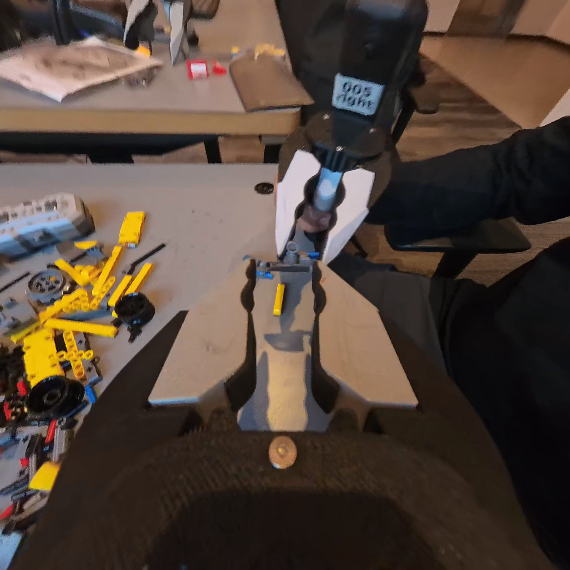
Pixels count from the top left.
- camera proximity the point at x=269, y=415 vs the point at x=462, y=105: The point at x=269, y=415.
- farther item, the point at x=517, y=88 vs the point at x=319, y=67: The point at x=517, y=88.
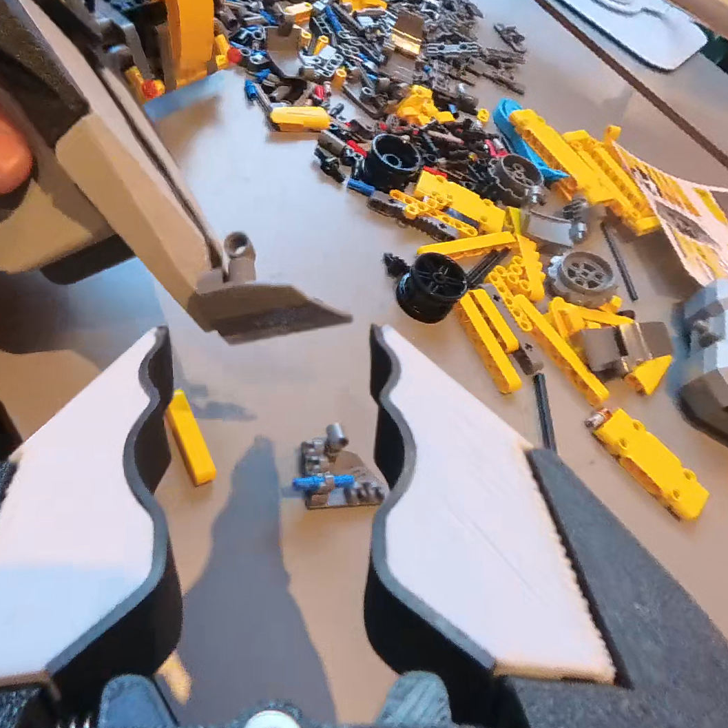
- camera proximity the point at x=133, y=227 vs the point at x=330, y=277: The point at x=133, y=227.
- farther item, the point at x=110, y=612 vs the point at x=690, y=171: The point at x=690, y=171.
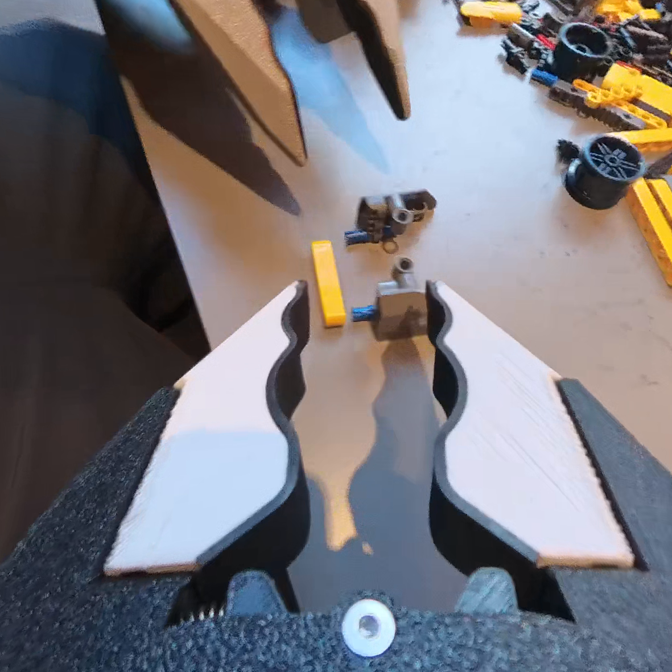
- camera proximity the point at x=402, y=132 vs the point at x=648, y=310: The point at x=648, y=310.
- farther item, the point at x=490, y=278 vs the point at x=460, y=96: The point at x=460, y=96.
